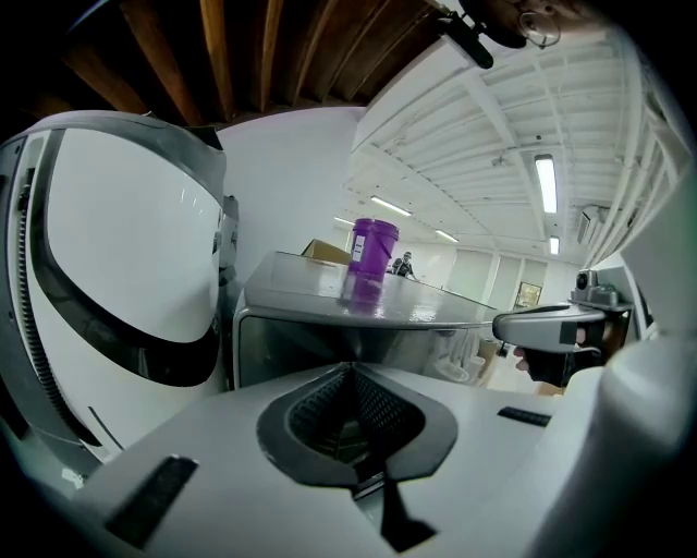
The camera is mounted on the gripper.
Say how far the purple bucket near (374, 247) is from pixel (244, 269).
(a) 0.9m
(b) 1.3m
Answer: b
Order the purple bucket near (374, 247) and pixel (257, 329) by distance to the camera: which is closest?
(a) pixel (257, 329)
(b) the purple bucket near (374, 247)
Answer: a
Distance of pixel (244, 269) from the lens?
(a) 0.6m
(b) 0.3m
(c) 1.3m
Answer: c
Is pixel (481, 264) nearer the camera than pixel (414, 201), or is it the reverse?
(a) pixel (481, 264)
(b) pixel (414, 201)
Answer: b
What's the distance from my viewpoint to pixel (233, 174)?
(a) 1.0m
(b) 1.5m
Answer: a
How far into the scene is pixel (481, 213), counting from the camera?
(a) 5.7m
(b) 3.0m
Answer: b
